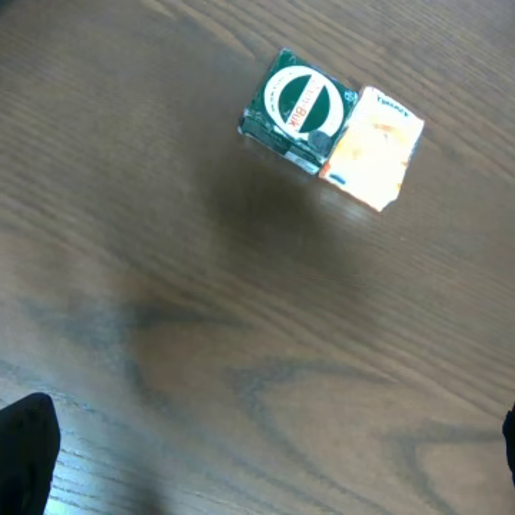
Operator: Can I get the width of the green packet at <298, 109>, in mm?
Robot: 61 millimetres
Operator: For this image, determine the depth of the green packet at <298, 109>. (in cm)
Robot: 30.6 centimetres
